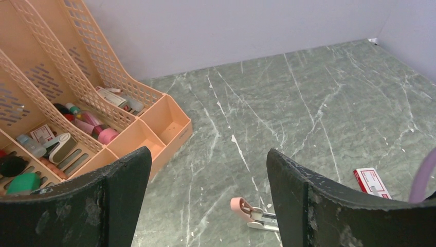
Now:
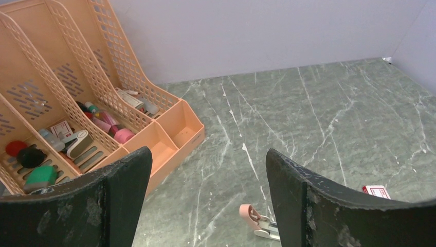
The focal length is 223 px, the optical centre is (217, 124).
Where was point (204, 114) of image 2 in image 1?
[191, 108]
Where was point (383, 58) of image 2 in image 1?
[368, 39]
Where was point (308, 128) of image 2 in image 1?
[297, 115]
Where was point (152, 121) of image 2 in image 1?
[136, 118]
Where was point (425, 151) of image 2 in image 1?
[413, 130]
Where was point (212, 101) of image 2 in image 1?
[198, 94]
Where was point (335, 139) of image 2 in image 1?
[325, 124]
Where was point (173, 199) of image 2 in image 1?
[163, 197]
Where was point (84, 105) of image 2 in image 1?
[65, 106]
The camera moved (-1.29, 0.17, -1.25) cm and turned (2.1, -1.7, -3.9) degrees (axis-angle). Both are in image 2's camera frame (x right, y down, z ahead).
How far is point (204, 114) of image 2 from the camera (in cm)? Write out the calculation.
Match in image 1: (191, 108)
Lens distortion: small
Corrected for the turn = (191, 108) rotated by (-2.1, 1.7, 3.9) degrees = (199, 115)
Parallax in x = 199 - 204 = -5 px, too small to triangulate
Estimated depth ~ 58.9 cm
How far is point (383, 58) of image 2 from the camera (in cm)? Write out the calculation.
Match in image 1: (368, 39)
Lens distortion: small
Corrected for the turn = (368, 39) rotated by (-2.1, 1.7, 3.9) degrees = (381, 57)
Parallax in x = 381 - 383 = -2 px, too small to triangulate
Estimated depth ~ 79.0 cm
